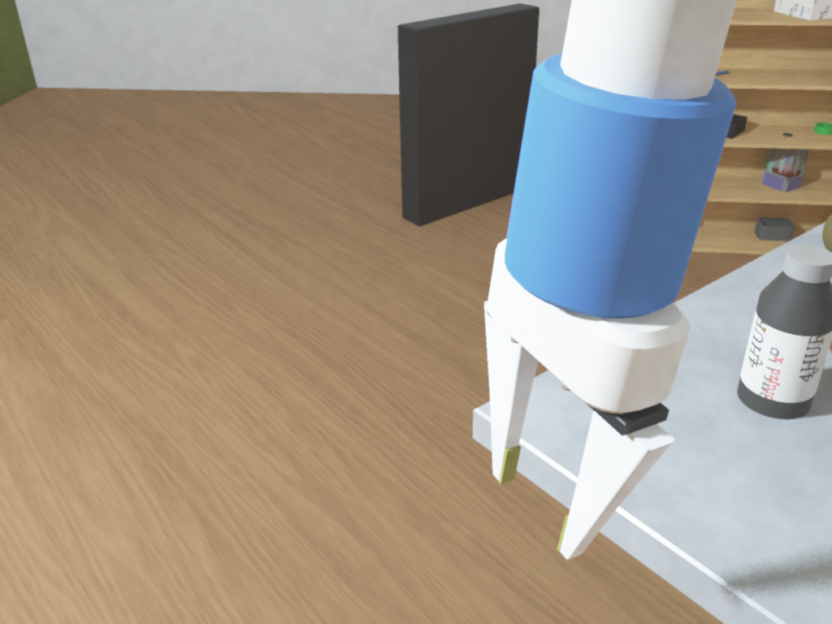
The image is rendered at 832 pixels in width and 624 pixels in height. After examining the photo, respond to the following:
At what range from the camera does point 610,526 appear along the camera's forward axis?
50.6cm

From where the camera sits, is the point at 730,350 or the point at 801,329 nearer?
the point at 801,329

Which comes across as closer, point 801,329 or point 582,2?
point 582,2

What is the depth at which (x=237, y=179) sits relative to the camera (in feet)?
8.945

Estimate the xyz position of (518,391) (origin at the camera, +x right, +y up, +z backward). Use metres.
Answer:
(0.046, -0.035, -0.357)

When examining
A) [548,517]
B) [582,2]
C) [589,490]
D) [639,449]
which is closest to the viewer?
[582,2]

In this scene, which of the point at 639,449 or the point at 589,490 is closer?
the point at 639,449

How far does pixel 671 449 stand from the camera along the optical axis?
1.776 feet

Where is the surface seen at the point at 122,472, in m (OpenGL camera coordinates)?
(-0.541, -0.296, -1.474)

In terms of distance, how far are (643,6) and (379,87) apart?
3.496 meters

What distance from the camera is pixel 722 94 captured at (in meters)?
0.253

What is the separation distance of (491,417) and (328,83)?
343.8 centimetres

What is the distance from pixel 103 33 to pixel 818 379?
12.253 feet

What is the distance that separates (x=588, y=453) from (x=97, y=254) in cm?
217.2

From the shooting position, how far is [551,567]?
126.9 centimetres

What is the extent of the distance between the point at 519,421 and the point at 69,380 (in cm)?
157.8

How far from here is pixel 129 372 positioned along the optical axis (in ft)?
5.743

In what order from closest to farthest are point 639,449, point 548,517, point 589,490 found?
point 639,449
point 589,490
point 548,517

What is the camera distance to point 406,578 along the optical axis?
1255mm

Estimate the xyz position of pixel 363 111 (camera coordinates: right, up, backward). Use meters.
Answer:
(-0.221, 0.846, -3.380)

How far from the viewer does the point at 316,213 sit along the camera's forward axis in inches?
97.47

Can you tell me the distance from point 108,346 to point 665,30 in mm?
1796

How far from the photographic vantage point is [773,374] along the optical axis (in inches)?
21.80
